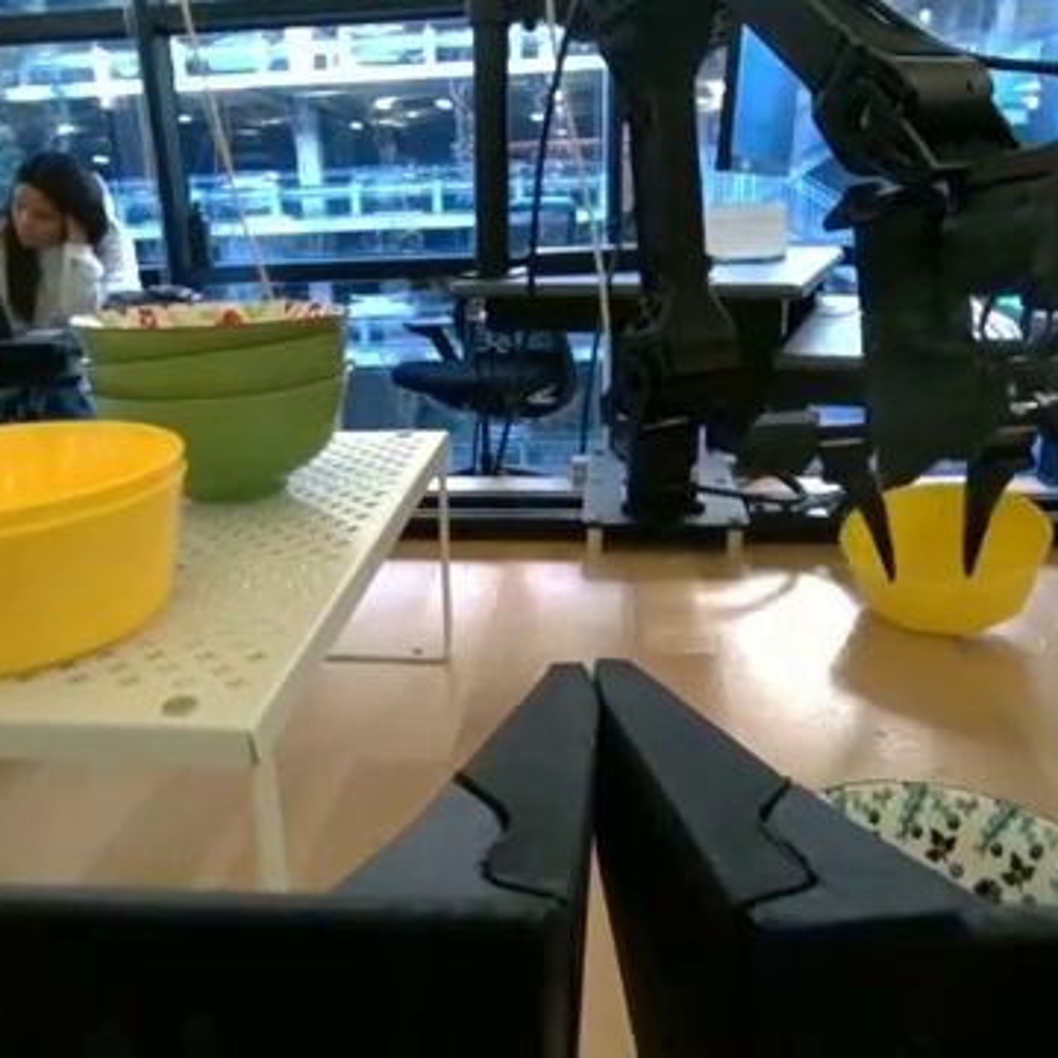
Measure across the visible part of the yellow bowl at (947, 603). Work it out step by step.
Real size ≈ 9.1 cm
Opposite edges: (946, 483), (946, 633)
Size in the image = 633 - 483 = 150 px
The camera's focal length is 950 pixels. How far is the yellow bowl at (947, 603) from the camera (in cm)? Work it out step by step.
Depth = focal length · real size / size in the image = 950 · 9.1 / 150 = 57.6 cm
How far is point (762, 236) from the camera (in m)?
1.43
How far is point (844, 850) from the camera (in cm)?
6.2
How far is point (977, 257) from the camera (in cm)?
47.1
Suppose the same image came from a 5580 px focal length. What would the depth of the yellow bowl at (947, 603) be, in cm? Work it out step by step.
Depth = focal length · real size / size in the image = 5580 · 9.1 / 150 = 338.5 cm
